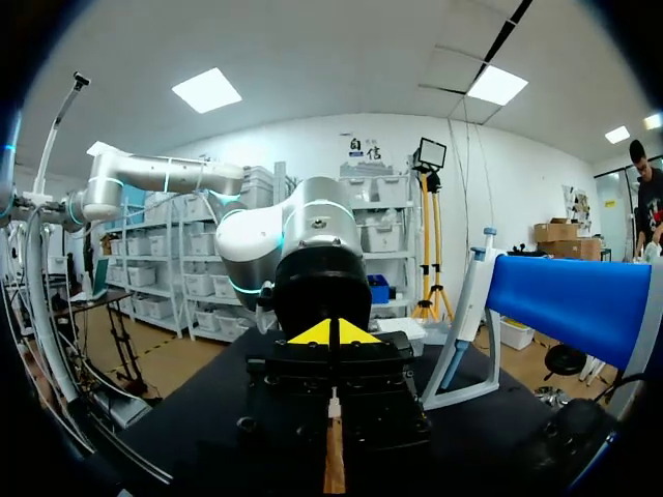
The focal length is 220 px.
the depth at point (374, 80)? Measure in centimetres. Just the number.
172
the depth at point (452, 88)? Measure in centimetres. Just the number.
167
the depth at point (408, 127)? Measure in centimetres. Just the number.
232
